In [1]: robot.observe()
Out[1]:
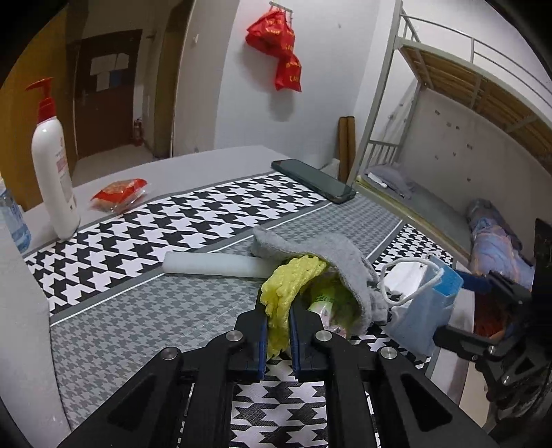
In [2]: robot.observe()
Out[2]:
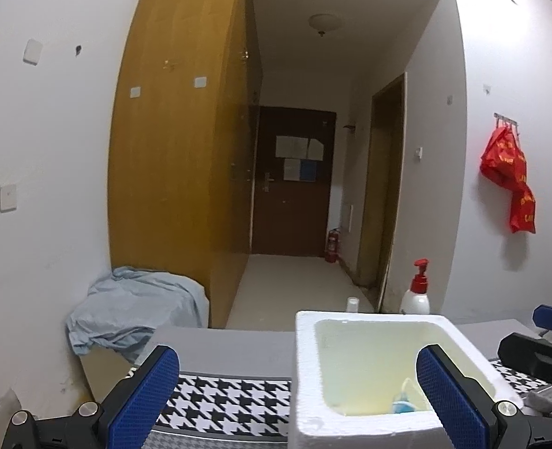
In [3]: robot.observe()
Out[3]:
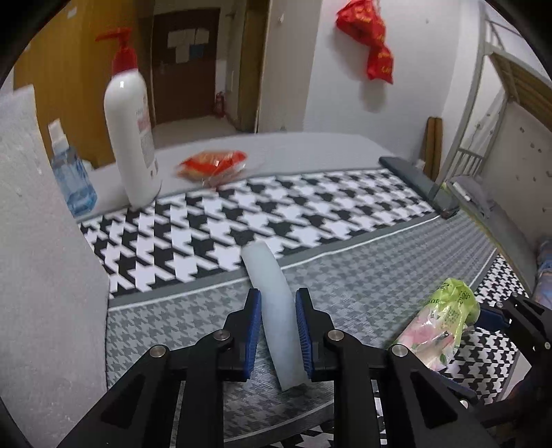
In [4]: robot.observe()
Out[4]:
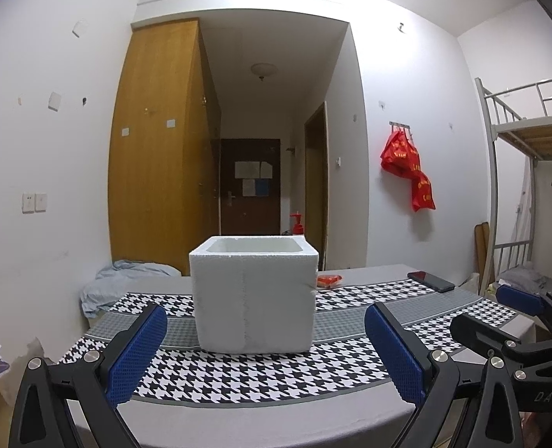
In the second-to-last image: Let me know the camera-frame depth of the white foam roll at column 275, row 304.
5.0 inches.

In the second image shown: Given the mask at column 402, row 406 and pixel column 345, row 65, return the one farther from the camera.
Pixel column 345, row 65.

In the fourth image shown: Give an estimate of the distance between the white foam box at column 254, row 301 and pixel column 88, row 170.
57.8 inches.

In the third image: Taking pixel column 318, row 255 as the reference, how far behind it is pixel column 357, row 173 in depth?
4.6 inches.

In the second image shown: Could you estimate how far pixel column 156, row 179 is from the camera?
53.2 inches.

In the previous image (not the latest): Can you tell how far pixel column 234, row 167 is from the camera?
9.2 inches.

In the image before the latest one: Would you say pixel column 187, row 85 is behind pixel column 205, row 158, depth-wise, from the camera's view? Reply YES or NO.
YES.

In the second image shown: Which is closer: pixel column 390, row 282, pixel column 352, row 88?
Pixel column 390, row 282.

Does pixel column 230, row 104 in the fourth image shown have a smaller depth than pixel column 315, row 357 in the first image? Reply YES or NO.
NO.

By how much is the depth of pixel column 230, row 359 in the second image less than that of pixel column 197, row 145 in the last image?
60.2 inches.

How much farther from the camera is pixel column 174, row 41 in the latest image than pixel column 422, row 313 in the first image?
48.3 inches.

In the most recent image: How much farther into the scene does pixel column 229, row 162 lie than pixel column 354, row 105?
90.2 inches.

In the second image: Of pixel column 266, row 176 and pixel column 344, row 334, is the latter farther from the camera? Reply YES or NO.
NO.

